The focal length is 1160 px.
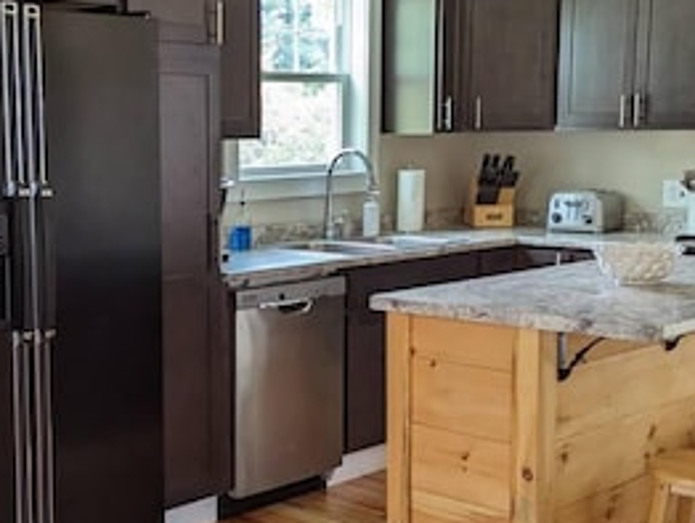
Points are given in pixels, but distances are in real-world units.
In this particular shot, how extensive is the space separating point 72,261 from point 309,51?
7.38 ft

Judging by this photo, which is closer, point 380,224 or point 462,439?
point 462,439

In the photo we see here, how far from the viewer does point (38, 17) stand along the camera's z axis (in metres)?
3.25

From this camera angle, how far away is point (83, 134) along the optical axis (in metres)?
3.40

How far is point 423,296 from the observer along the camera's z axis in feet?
9.67

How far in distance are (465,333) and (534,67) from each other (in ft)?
9.94

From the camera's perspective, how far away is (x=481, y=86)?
5.67m

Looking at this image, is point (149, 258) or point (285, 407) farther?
point (285, 407)

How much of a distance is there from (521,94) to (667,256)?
2631 mm

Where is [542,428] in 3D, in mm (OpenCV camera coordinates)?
(444, 389, 2787)

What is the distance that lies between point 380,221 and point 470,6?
3.55 feet

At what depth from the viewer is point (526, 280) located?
3.26 m

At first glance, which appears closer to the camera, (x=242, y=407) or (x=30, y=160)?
(x=30, y=160)

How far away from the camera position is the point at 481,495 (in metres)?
2.90

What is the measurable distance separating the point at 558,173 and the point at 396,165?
2.88 feet

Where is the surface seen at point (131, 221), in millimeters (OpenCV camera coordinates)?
(-670, -124, 3559)

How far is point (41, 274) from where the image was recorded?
329 centimetres

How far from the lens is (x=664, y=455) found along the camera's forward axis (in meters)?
3.06

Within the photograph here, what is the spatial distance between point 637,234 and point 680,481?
3.08 m

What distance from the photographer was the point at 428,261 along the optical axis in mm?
5054

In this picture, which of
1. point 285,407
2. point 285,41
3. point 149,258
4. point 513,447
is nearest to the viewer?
point 513,447

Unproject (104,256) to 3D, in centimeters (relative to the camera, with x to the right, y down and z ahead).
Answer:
(-74, -2, 348)

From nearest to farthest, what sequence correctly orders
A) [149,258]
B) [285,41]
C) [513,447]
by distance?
1. [513,447]
2. [149,258]
3. [285,41]
